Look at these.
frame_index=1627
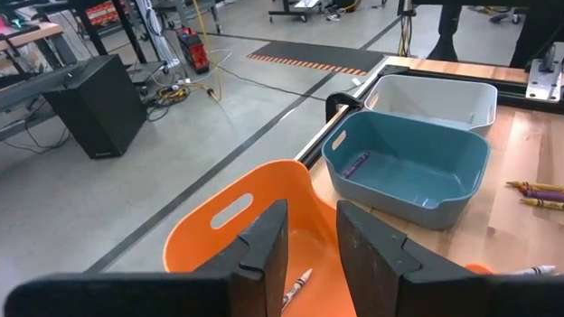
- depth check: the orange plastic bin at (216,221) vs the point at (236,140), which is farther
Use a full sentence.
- Of the orange plastic bin at (216,221) and the point at (236,140), the more remote from the camera is the point at (236,140).
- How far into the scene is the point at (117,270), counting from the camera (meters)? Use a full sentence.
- The point at (117,270) appears at a camera distance of 1.42 m.
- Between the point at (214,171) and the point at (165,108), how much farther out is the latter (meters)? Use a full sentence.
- The camera's distance to the point at (165,108) is greater than its distance to the point at (214,171) by 0.80 m.
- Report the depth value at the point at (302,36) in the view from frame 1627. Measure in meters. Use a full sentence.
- In camera coordinates, the point at (302,36) in the view from frame 1627 has a depth of 3.65 m.
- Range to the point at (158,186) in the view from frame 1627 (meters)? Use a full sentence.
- The point at (158,186) in the view from frame 1627 is at a depth of 1.87 m.
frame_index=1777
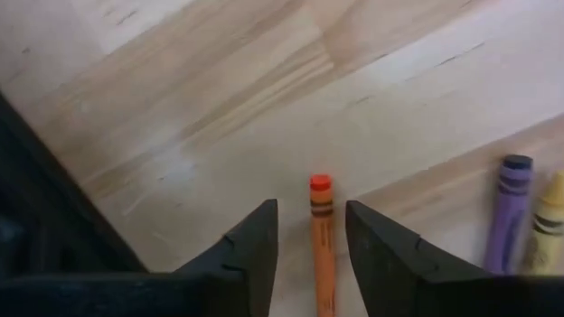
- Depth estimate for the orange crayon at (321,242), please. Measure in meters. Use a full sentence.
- Relative to the camera, the orange crayon at (321,242) sits at a depth of 0.11 m.
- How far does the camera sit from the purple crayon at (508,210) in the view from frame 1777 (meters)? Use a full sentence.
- The purple crayon at (508,210) in the view from frame 1777 sits 0.10 m from the camera.
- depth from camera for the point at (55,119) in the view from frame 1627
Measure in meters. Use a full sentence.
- From where the picture was taken, the point at (55,119) in the view from frame 1627 is about 2.85 m away.
